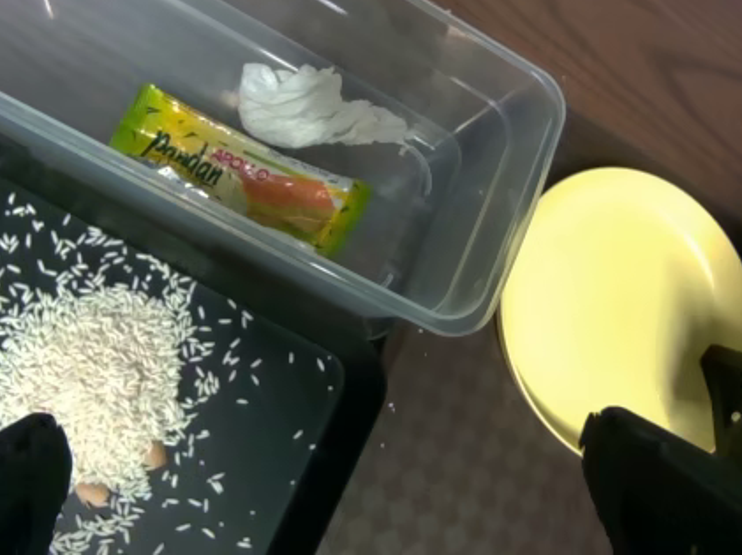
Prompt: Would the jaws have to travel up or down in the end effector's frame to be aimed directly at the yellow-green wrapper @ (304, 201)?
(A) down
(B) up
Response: A

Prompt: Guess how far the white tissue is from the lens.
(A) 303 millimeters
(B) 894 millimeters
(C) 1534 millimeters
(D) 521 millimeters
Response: A

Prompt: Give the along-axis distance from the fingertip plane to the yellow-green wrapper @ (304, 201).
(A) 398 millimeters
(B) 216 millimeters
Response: B

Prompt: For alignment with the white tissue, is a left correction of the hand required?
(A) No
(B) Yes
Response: B

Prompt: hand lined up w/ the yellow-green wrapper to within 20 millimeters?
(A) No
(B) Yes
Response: A

